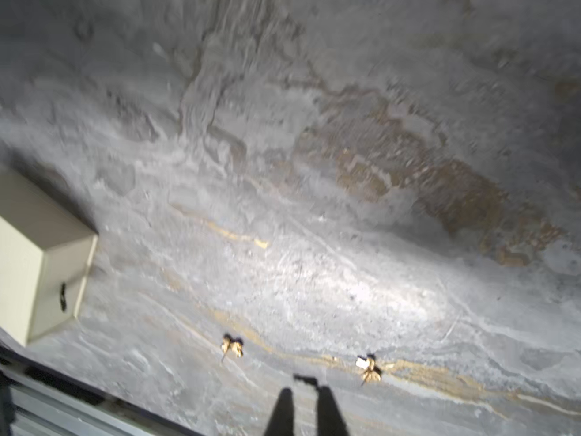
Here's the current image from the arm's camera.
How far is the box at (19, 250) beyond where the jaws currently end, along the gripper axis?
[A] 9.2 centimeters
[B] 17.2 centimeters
A
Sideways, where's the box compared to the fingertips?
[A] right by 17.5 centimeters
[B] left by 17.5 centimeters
B
